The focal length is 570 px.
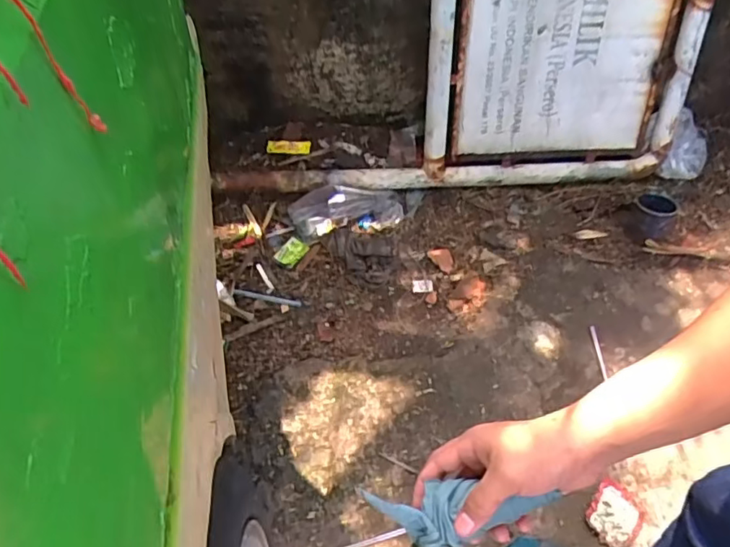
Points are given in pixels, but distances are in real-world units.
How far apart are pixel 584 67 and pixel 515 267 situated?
0.524 metres

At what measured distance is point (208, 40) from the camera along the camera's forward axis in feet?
4.712

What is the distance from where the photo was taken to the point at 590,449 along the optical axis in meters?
0.403

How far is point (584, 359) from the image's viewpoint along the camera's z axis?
4.007 feet

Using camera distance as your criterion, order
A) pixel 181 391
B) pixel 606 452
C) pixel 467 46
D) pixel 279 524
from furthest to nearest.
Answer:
pixel 467 46 > pixel 279 524 > pixel 181 391 > pixel 606 452

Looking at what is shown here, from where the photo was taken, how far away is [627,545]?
3.301 ft

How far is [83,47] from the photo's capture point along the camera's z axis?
48.8cm

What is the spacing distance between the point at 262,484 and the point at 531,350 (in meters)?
0.624

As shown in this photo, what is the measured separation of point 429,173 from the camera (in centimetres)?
149.9

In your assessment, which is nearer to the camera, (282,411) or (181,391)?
(181,391)

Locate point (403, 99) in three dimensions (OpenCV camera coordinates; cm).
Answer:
(11.1, -49.6, 162.2)

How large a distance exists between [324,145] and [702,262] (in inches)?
40.41

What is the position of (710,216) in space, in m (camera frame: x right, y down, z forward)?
(0.902, -0.148, 1.478)

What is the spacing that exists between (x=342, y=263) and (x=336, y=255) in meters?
0.032

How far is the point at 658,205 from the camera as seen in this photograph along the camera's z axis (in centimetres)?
138.5

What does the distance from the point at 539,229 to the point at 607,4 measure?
0.541m

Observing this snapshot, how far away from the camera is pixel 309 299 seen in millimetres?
1369

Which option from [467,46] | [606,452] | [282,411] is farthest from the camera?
[467,46]

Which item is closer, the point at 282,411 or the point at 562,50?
the point at 282,411

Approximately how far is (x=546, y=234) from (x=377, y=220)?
0.433m

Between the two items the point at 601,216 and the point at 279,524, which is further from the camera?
the point at 601,216

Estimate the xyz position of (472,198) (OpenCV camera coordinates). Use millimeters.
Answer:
(288, -202, 1522)

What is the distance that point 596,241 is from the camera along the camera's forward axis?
142.8 centimetres
